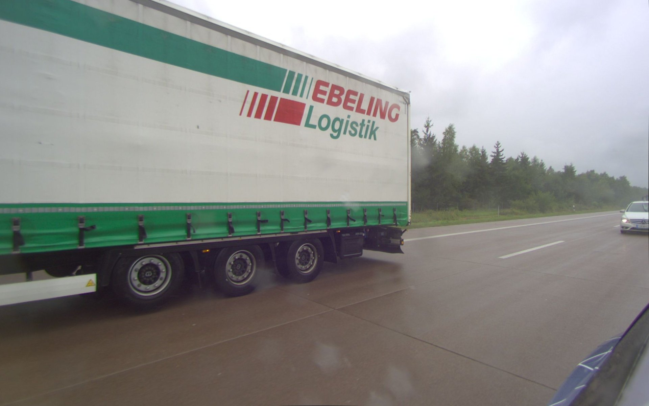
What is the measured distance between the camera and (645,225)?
1546 cm

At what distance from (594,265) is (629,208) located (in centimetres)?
1296

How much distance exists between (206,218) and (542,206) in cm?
6268

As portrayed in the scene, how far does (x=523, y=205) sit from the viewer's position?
5119cm

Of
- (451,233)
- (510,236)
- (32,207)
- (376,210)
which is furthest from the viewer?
(451,233)

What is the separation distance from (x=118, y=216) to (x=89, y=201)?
352 millimetres

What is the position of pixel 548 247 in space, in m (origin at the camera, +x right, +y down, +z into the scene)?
(7.35, 1.49, 10.82)

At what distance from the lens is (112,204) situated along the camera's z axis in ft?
13.5

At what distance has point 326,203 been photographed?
6.25 meters

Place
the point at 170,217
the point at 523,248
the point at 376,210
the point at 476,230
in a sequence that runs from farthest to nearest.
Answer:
the point at 476,230 → the point at 523,248 → the point at 376,210 → the point at 170,217

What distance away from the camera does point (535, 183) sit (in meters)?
70.5

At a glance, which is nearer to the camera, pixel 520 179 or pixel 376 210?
pixel 376 210

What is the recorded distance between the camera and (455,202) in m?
52.7

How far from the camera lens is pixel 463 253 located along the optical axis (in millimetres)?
9538

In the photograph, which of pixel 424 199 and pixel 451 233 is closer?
pixel 451 233

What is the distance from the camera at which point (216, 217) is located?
5021 mm

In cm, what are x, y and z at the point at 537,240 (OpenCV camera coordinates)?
(812, 150, 1254)

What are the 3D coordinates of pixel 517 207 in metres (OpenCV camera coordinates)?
(30.43, 1.19, 51.72)

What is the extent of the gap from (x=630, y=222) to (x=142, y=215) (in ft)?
67.5

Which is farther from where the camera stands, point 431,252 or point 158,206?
point 431,252

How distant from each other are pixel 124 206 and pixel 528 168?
87.2m

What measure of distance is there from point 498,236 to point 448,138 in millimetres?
40937

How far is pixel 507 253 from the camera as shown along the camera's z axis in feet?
30.8
